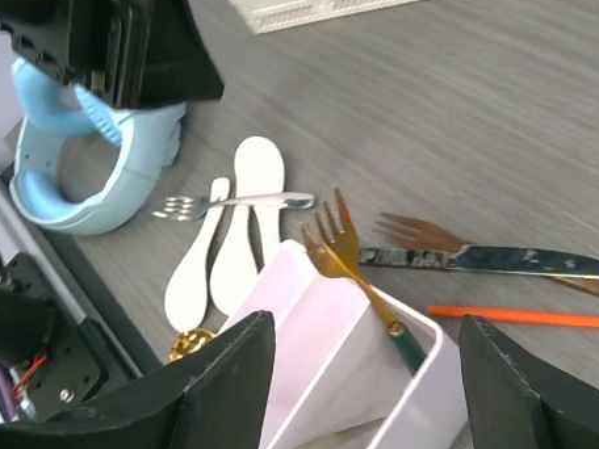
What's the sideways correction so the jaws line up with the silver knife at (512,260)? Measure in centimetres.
I'd say 9.2cm right.

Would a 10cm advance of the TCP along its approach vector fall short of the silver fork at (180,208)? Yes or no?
Yes

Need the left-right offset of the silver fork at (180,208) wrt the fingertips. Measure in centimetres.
Roughly 17.6cm left for the silver fork at (180,208).

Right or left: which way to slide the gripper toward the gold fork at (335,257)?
That's left.

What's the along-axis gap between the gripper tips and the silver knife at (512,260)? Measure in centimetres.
About 13.2cm, forward only.

